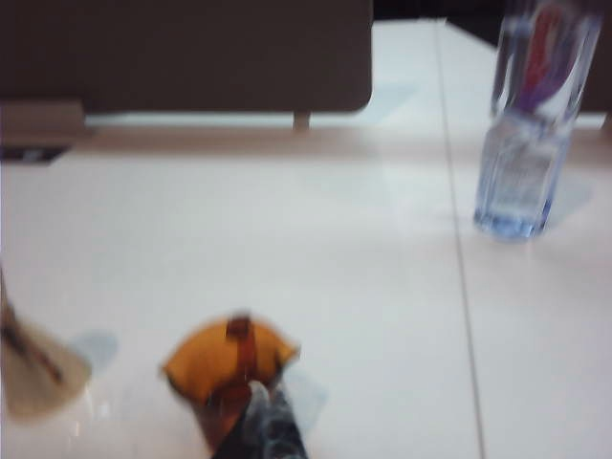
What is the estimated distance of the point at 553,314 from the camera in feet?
0.992

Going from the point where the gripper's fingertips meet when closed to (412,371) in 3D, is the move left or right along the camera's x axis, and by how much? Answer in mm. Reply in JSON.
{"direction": "right", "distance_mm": 72}

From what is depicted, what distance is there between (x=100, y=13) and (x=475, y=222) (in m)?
0.523

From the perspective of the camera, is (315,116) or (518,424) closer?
(518,424)

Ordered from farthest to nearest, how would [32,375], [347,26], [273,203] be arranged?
[347,26] → [273,203] → [32,375]

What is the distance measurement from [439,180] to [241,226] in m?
0.214

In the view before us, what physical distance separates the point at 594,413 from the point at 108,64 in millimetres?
654

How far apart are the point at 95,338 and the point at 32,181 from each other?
0.328 meters

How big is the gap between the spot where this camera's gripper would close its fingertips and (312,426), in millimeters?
172

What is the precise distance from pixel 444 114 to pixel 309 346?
43.2cm

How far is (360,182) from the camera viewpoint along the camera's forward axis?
1.558ft

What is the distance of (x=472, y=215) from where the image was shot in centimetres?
40.6

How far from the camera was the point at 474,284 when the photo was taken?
1.092ft

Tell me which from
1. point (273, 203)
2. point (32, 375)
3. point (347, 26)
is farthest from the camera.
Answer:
point (347, 26)

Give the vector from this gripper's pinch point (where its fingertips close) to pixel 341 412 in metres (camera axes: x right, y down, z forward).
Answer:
(0.027, 0.071, 0.160)

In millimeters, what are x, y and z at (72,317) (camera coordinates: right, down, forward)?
(-187, 70, 341)

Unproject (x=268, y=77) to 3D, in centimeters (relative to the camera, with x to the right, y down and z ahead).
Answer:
(-5.6, -19.5, 56.5)

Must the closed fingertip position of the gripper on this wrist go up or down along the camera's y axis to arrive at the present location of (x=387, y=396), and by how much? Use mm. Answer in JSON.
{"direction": "down", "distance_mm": 64}

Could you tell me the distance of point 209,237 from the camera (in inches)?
16.30

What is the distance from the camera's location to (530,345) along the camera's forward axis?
28.3cm

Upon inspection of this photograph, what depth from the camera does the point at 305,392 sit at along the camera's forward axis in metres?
0.268

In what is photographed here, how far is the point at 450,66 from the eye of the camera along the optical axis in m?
0.778

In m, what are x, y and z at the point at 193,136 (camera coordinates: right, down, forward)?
(-0.168, -0.131, 0.621)

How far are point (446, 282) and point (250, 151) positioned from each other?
32.6cm

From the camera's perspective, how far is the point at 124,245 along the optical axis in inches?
16.37

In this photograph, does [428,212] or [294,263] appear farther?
[428,212]

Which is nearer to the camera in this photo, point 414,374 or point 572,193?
point 414,374
